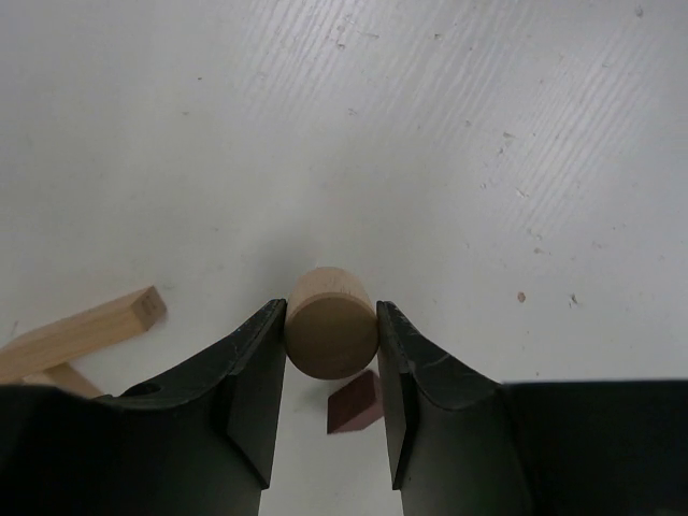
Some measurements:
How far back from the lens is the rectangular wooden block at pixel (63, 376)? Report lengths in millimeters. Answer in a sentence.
Judging by eye, the rectangular wooden block at pixel (63, 376) is 208 millimeters from the camera.
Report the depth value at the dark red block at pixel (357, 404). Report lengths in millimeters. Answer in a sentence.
The dark red block at pixel (357, 404) is at a depth of 204 millimeters.
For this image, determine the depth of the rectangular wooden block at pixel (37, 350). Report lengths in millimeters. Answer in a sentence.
Along the camera's viewing axis, the rectangular wooden block at pixel (37, 350) is 186 millimeters out.
